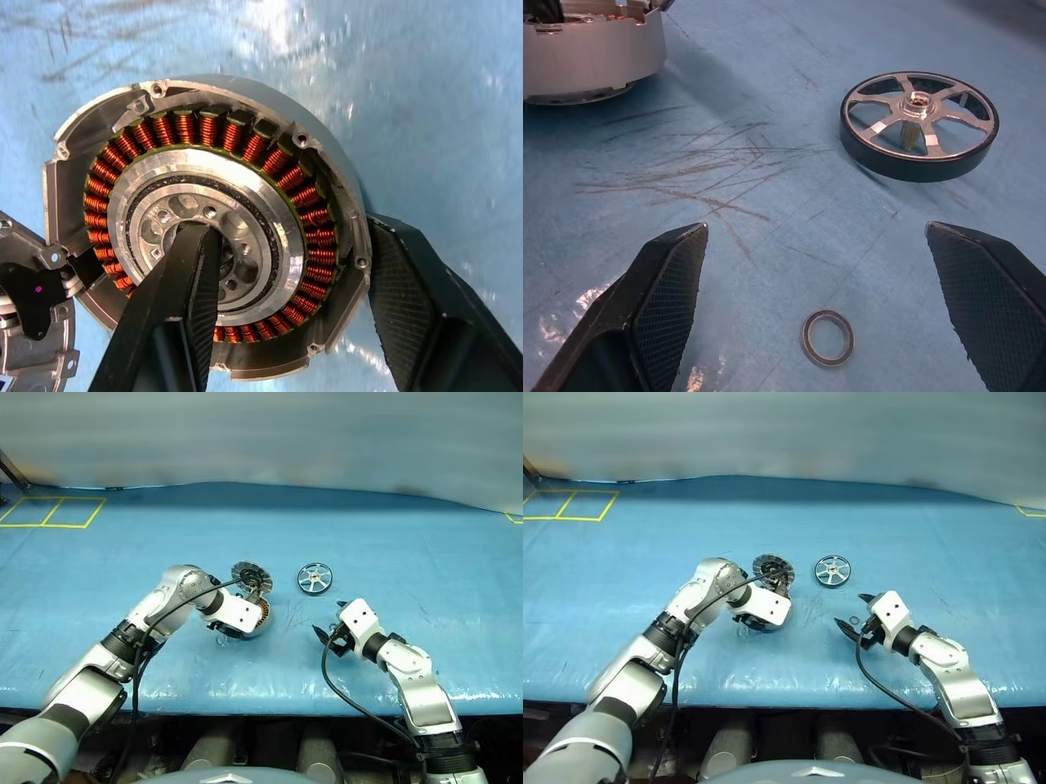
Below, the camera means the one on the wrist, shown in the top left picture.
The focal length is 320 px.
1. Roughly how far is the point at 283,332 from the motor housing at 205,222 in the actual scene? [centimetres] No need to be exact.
4 centimetres.
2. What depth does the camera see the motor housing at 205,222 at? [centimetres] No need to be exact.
9 centimetres.
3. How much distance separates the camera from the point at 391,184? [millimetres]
102 millimetres.
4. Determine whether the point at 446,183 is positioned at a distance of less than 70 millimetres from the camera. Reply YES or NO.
NO.
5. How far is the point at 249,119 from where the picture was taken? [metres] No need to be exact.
0.08 metres.
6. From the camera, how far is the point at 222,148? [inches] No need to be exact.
3 inches.
